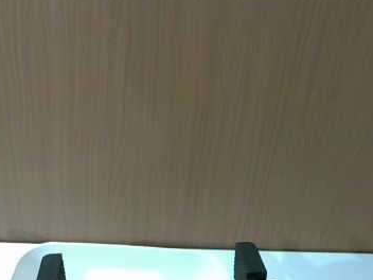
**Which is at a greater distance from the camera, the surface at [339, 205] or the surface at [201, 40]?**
the surface at [339, 205]

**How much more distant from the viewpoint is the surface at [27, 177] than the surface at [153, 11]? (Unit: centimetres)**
8.3 centimetres

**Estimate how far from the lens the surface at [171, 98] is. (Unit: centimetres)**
45.9 centimetres

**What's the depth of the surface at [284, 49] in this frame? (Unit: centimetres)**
44.5 centimetres

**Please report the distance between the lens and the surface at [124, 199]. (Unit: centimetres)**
52.3 centimetres

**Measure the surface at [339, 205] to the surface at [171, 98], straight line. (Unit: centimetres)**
26.8 centimetres

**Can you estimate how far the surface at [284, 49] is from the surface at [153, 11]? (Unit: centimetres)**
14.3 centimetres

